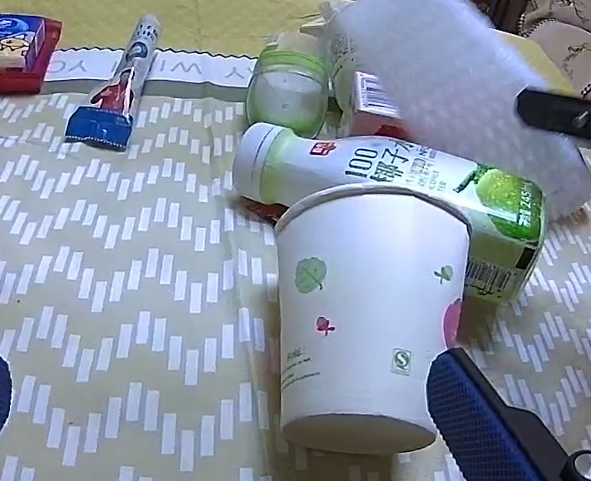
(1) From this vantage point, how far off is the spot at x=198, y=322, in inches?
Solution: 8.2 in, roughly.
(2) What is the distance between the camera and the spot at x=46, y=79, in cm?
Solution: It's 32.1 cm away.
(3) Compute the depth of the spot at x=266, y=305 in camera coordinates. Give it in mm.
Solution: 223 mm.
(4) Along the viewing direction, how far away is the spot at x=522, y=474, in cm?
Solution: I'd say 7.4 cm.
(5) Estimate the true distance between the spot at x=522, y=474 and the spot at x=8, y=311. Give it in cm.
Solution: Close to 19.6 cm.
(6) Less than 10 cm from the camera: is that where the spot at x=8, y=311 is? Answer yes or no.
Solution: no
